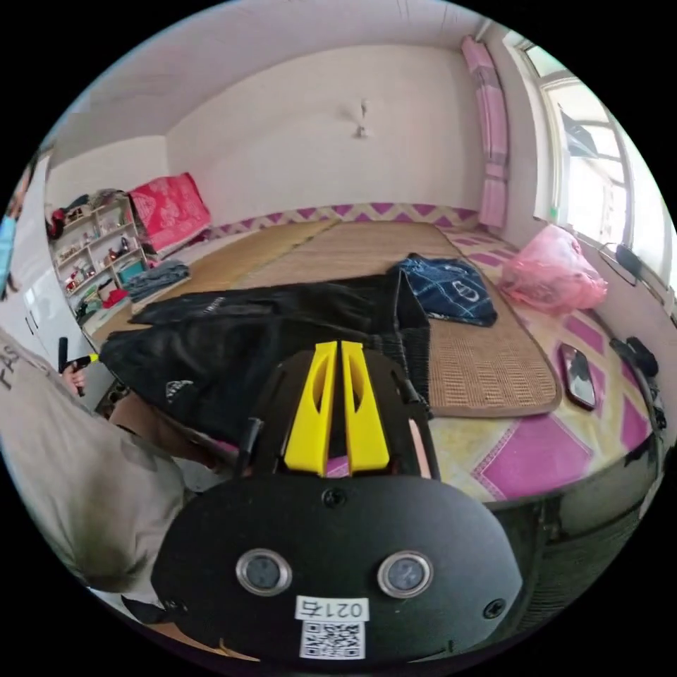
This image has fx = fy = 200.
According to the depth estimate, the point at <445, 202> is 1.52 metres from the camera.
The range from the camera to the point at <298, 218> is 2.11 metres.
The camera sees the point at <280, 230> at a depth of 1.82 metres.
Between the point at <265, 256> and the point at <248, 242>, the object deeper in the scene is the point at <248, 242>.
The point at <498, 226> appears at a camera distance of 1.21 metres.
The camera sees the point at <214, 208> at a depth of 2.24 metres.
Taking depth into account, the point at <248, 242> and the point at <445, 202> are 1.93 metres apart.
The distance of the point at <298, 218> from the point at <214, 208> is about 1.50 metres.
